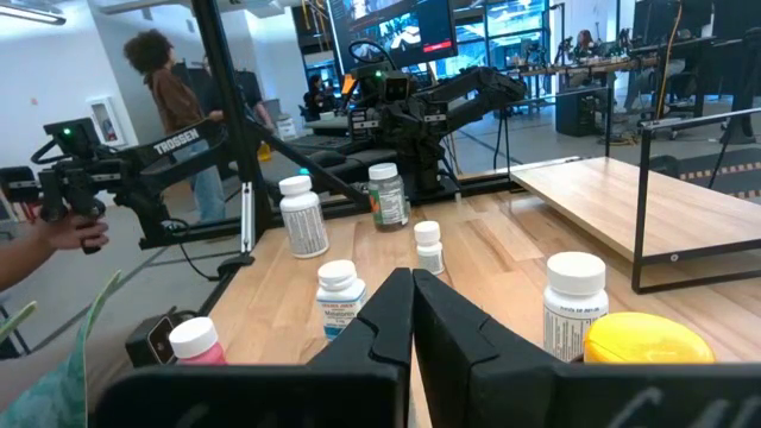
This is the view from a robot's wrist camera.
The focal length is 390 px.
Q: From the fingertips, how far forward (along the gripper axis) is the small white bottle seen at (341, 293)? Roughly is fine.
A: 24 cm.
Q: What's the left-right and up-down distance between where the gripper is pointing and the small white bottle seen at (341, 293)? Roughly is fine.
A: Left: 5 cm; down: 15 cm.
